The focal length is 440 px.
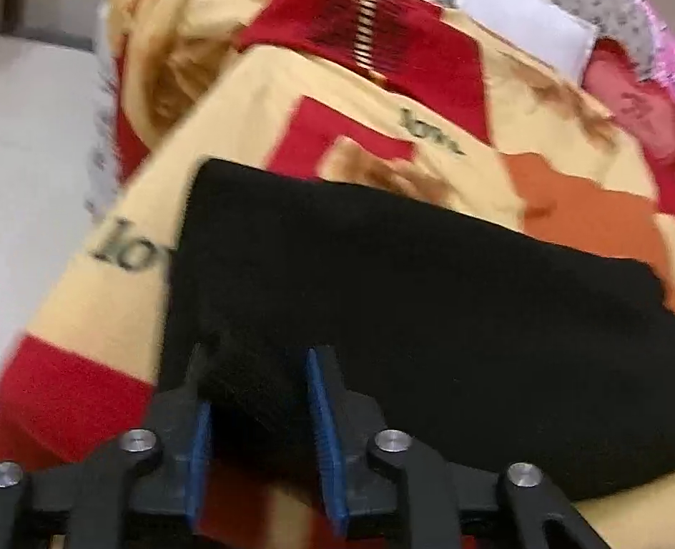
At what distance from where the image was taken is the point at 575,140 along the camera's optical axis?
413 millimetres

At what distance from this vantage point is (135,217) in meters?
0.167

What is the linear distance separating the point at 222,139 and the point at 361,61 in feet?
0.718

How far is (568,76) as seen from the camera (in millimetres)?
883

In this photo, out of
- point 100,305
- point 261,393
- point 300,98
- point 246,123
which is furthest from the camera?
point 300,98

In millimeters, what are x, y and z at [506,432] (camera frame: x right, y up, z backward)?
(63, -57, -145)

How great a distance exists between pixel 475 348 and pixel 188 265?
0.110 meters

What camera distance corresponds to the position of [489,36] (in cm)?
52.6

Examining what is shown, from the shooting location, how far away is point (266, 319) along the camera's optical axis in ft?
0.438

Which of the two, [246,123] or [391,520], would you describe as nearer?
[391,520]

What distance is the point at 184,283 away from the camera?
0.138m

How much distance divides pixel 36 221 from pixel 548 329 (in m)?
0.896

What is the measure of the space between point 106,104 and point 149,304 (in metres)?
0.479

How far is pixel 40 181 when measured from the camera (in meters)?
0.796

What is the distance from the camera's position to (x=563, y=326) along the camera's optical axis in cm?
19.1

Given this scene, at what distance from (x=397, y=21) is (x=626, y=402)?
385mm

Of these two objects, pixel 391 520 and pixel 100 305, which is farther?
pixel 100 305

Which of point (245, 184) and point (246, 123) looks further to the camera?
point (246, 123)

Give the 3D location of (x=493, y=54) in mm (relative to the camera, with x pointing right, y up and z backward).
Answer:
(175, 227, -408)

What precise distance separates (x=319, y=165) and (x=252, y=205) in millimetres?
95

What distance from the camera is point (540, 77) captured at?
417mm

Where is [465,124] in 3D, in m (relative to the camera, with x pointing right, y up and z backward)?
(0.121, 0.133, -0.376)

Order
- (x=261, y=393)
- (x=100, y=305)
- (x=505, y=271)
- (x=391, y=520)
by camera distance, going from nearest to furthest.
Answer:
(x=391, y=520)
(x=261, y=393)
(x=100, y=305)
(x=505, y=271)
